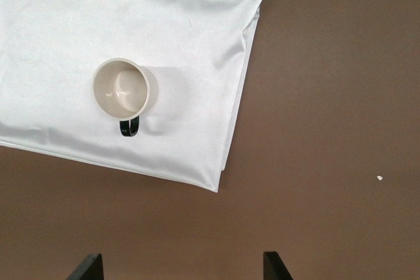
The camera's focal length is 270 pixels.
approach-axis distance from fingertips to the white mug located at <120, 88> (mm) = 365
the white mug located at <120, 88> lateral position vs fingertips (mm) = 137 to the left
